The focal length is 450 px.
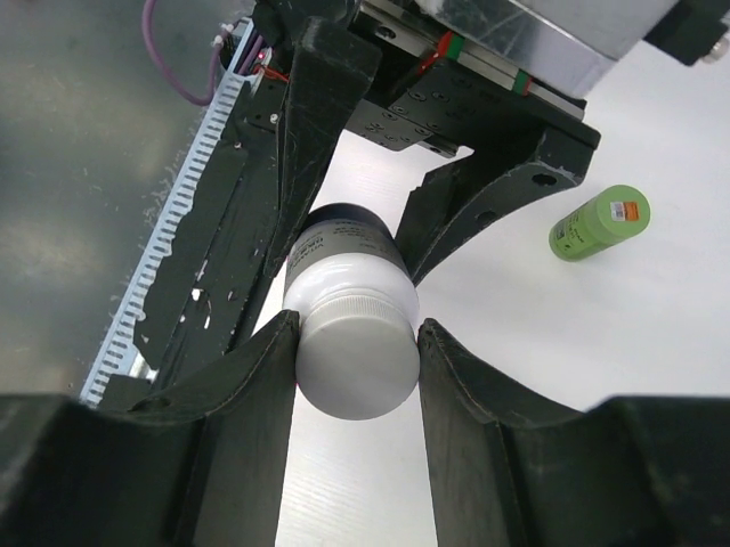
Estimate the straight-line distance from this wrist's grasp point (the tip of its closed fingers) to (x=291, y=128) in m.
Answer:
0.071

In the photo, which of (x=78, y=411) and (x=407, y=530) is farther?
(x=407, y=530)

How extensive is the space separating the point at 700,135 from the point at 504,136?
0.523 m

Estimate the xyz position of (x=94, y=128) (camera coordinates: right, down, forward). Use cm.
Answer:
(-31.9, -17.0, 51.8)

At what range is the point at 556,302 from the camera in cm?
48.6

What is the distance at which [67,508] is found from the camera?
0.135 ft

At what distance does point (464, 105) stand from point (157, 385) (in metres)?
0.440

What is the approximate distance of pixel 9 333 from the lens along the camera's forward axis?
47.2 centimetres

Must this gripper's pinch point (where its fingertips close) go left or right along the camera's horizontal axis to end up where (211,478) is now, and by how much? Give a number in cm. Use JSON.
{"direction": "left", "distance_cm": 2.1}

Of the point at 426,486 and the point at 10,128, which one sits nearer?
the point at 426,486

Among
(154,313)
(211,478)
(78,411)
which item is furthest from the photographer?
(154,313)

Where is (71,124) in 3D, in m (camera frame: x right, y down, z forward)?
(-0.347, -0.174, 0.519)

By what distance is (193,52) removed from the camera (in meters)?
0.540

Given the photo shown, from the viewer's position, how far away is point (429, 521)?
44.2cm

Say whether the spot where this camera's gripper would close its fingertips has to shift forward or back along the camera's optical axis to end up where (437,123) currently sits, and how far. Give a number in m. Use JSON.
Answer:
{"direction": "forward", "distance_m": 0.019}

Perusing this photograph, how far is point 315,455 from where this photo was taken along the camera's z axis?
0.454 m

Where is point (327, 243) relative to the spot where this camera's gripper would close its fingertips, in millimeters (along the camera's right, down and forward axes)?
(-12, -29, 16)

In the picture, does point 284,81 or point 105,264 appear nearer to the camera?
point 105,264

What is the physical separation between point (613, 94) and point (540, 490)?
606 millimetres

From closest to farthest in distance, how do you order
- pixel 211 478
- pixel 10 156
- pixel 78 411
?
pixel 78 411 < pixel 211 478 < pixel 10 156

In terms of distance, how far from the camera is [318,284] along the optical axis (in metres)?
0.149

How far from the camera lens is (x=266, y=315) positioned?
0.481 m

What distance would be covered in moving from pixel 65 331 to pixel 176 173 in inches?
8.16

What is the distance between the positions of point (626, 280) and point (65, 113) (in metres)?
0.674

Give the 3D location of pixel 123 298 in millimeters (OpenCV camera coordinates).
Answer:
(-263, 27, 480)

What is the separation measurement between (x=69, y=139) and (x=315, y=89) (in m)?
0.517

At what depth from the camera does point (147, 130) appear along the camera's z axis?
1.700 ft
